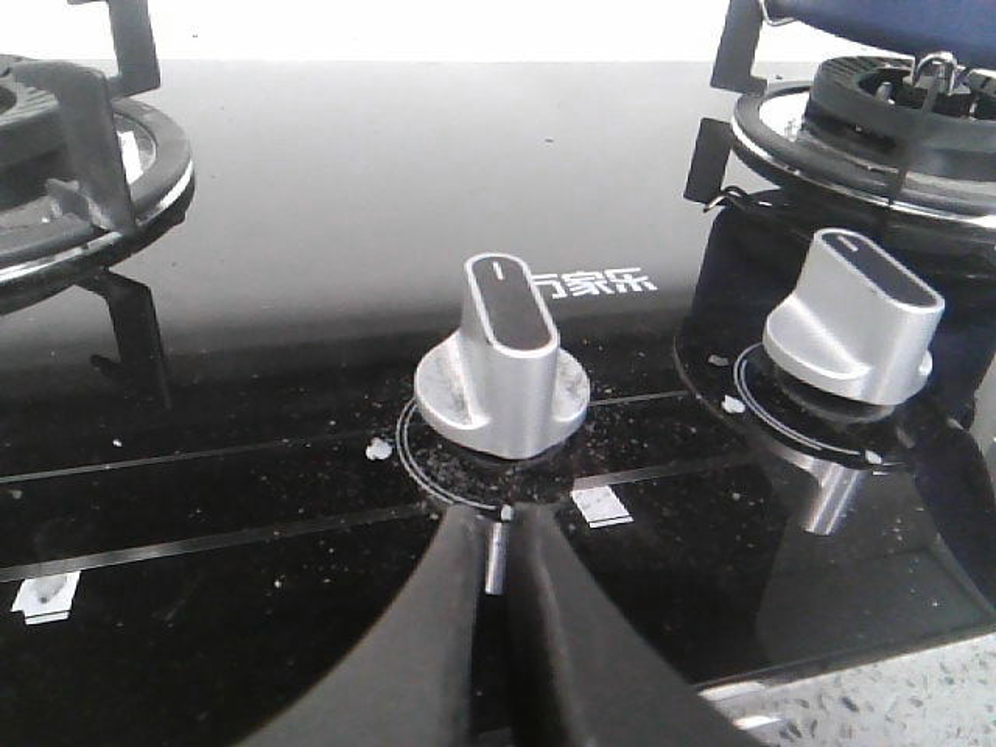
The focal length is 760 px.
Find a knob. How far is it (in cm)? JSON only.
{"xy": [500, 388], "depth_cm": 16.7}
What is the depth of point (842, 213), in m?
0.324
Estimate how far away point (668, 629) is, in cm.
15.2
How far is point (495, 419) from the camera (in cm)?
17.1
